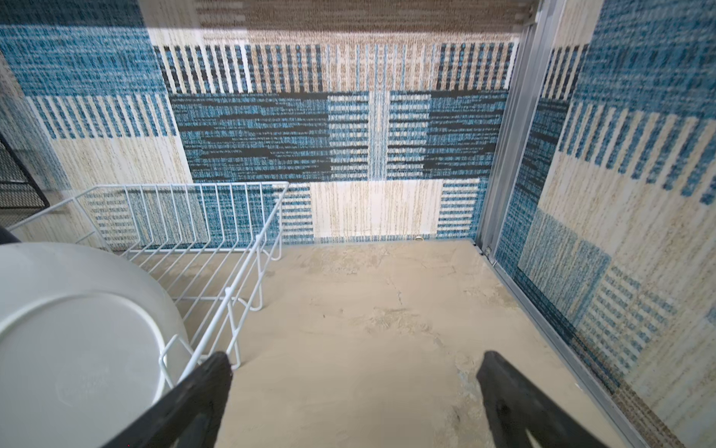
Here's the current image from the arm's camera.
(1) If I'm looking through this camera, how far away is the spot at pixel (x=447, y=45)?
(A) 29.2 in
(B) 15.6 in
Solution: (B) 15.6 in
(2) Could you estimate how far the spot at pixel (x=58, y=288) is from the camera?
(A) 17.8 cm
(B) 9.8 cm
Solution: (A) 17.8 cm
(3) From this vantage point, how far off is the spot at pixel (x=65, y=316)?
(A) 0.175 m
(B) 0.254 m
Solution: (A) 0.175 m
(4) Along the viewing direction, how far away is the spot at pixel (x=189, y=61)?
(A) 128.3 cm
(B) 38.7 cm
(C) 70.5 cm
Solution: (B) 38.7 cm
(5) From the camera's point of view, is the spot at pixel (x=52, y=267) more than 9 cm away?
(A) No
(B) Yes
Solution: (B) Yes
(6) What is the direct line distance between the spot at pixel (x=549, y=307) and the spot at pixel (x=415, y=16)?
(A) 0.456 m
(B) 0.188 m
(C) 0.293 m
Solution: (A) 0.456 m
